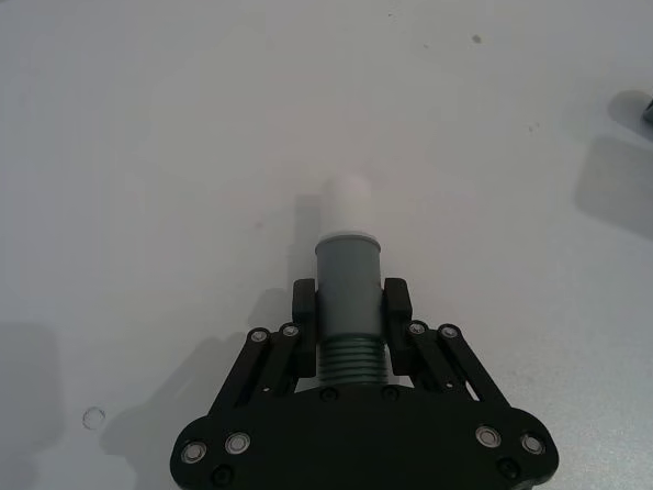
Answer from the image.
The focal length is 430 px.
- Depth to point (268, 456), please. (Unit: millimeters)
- 104 mm
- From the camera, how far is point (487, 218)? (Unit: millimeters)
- 195 mm
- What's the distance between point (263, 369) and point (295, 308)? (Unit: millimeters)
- 25 mm
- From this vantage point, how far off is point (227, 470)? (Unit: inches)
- 4.1 in
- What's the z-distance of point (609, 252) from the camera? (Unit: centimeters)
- 19.6 cm
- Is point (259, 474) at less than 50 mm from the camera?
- no
